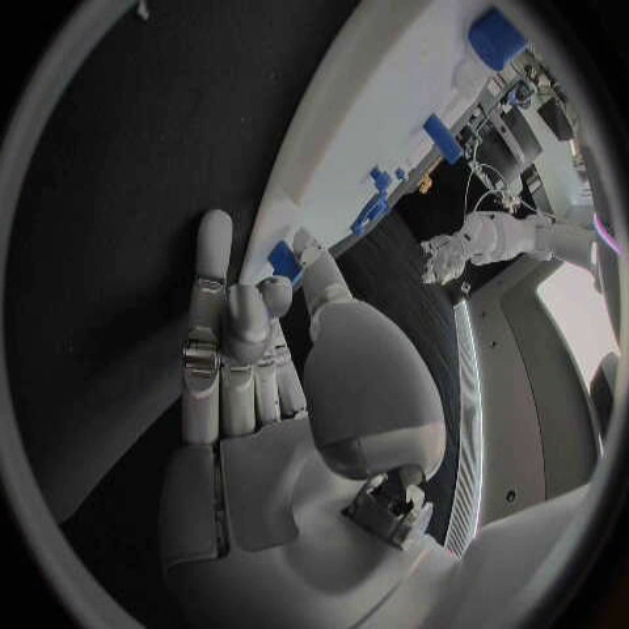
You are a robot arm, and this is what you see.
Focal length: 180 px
**Is the gap between the camera and the small blue peg at (283, 257) smaller than 0.22m?**
Yes.

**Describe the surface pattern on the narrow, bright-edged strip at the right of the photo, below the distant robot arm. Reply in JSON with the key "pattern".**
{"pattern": "fine parallel ridges"}

**Say the depth of pixel (412, 269). (Unit: metres) A rough figure will do. Just the number.**
1.8

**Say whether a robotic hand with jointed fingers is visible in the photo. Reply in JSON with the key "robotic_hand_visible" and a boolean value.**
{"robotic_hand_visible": true}

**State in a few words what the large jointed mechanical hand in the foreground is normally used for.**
Grasping and manipulating objects

